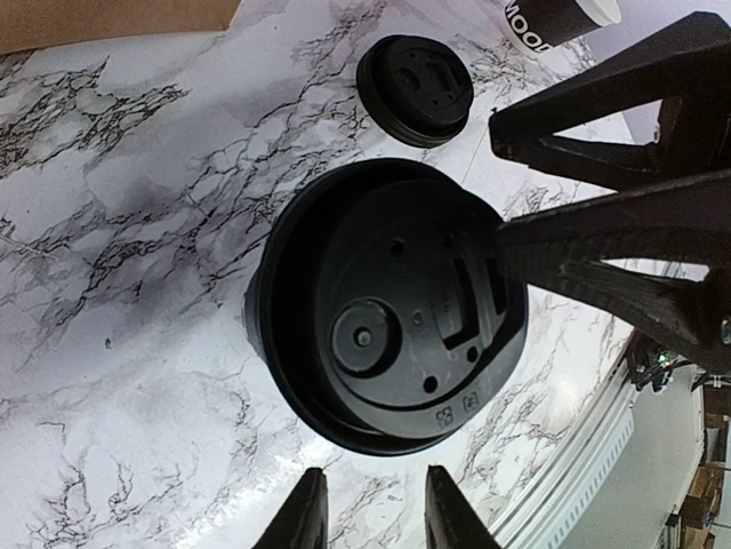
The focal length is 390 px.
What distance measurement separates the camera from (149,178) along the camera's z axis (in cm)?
17.6

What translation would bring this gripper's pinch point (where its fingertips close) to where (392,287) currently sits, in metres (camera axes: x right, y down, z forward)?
(0.004, -0.052, 0.002)

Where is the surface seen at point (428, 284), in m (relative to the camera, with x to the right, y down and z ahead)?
(0.015, 0.001, 0.100)

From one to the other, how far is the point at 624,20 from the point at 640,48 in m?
0.568

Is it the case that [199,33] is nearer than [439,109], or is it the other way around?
[199,33]

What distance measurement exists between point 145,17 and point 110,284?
0.479 feet

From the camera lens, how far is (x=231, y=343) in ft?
0.627

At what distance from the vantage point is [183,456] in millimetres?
172

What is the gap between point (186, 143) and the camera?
0.611ft

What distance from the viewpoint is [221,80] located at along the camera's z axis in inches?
7.74

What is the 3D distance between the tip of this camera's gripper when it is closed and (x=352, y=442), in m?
0.013

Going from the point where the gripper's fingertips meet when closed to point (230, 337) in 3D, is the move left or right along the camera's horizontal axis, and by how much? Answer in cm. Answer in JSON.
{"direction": "left", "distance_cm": 7.5}

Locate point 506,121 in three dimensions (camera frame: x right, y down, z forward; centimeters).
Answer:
(3.7, -4.4, 9.5)

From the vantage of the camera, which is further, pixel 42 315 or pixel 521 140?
pixel 42 315

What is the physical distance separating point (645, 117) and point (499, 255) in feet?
1.920

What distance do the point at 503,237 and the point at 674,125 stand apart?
68 mm

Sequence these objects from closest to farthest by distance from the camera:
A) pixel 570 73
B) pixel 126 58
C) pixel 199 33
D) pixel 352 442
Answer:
pixel 352 442, pixel 126 58, pixel 199 33, pixel 570 73

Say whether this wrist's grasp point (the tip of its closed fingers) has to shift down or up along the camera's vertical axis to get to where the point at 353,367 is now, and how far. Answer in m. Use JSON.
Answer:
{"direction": "up", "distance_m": 0.033}

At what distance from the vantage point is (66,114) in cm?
15.2

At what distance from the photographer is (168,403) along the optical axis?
0.172 metres

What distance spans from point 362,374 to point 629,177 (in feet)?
0.333

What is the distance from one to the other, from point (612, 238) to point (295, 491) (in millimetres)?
87

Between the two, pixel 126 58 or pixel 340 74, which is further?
pixel 340 74

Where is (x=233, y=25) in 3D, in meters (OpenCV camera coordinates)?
(-0.090, -0.165, 0.201)

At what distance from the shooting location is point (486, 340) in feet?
0.361

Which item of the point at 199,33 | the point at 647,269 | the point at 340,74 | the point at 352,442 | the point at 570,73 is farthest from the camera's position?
the point at 647,269

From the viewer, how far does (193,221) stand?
0.186m
